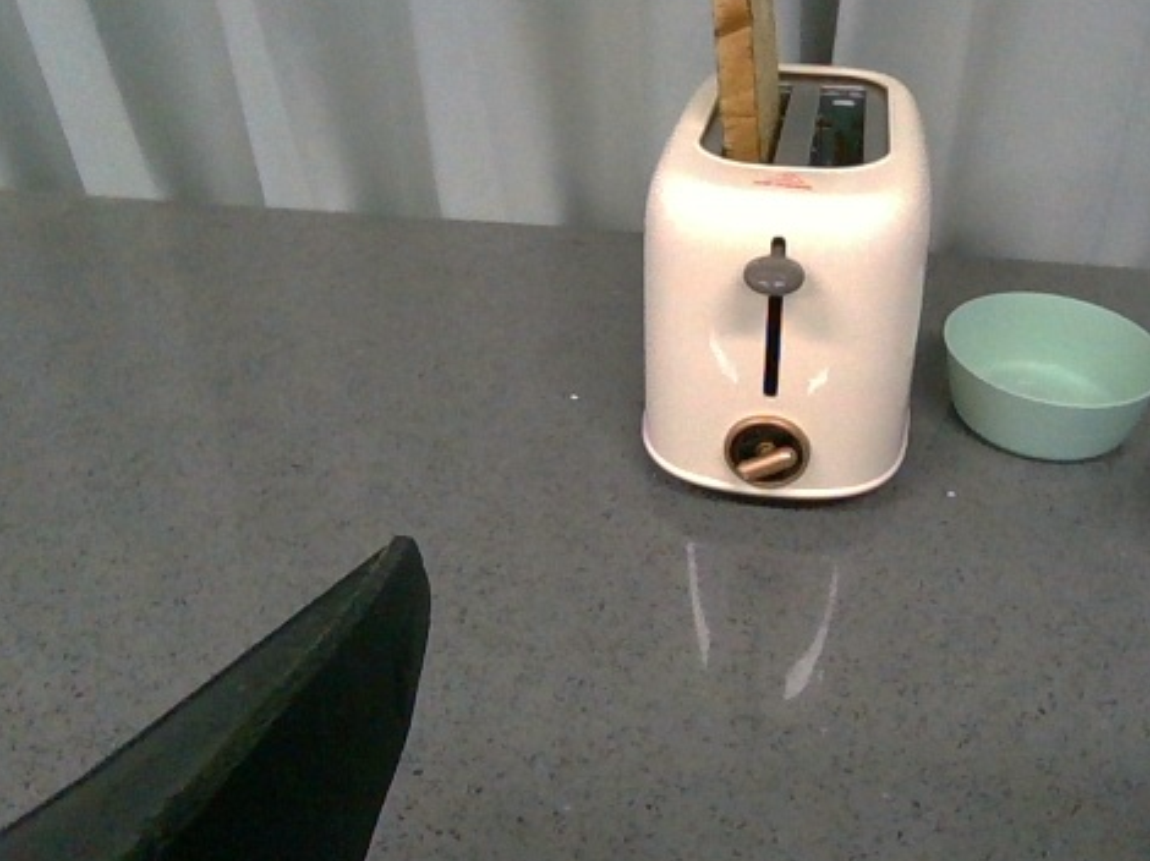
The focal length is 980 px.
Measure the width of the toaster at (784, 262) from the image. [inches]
4.8 inches.
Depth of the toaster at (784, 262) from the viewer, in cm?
39.2 centimetres.
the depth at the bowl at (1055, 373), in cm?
58.8 centimetres.
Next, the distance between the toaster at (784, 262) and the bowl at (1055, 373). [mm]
267 millimetres.
